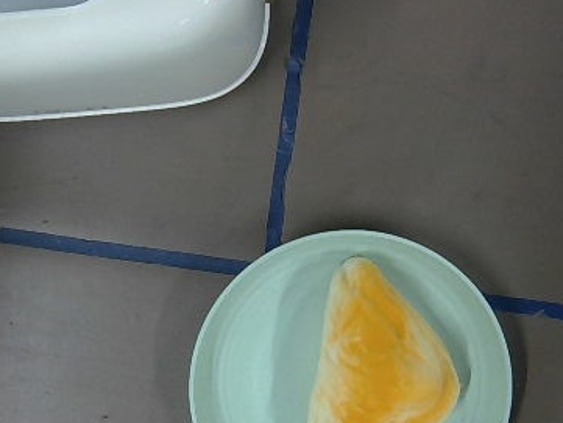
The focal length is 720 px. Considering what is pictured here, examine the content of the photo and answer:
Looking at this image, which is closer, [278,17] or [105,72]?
[105,72]

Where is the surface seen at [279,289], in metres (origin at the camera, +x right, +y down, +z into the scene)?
(-0.001, 0.050, 0.456)

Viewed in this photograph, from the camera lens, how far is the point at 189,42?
0.32 meters

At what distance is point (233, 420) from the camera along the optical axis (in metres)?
0.46

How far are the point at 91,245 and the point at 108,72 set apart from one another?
161mm

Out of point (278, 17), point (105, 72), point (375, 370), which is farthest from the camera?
point (278, 17)

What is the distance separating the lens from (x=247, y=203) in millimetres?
463

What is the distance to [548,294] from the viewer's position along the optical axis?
46.3cm

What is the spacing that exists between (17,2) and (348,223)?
0.783 ft

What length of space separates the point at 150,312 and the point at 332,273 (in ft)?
0.40

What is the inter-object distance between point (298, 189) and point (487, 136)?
124 millimetres

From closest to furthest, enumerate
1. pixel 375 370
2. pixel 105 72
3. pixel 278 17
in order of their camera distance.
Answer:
pixel 105 72 < pixel 375 370 < pixel 278 17

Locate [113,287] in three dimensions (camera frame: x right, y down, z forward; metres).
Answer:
(-0.109, 0.050, 0.464)

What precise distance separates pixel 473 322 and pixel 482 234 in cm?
5.7

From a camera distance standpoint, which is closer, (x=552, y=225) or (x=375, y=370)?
(x=375, y=370)

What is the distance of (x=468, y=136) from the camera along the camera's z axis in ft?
1.51

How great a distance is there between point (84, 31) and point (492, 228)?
0.28 m

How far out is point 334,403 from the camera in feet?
1.40

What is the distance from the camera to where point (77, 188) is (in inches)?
18.21

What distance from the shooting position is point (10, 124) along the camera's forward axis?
0.46 m

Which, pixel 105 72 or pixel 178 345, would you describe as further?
pixel 178 345

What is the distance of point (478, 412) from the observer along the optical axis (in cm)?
45.2

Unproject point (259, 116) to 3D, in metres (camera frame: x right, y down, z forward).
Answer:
(-0.014, -0.060, 0.461)
